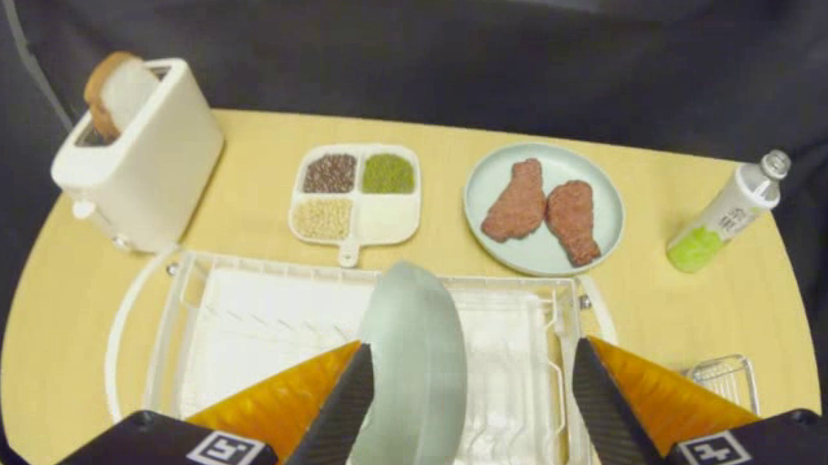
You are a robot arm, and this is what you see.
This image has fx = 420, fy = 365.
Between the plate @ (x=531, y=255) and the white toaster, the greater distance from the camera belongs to the plate.
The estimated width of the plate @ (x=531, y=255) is 0.202 meters.
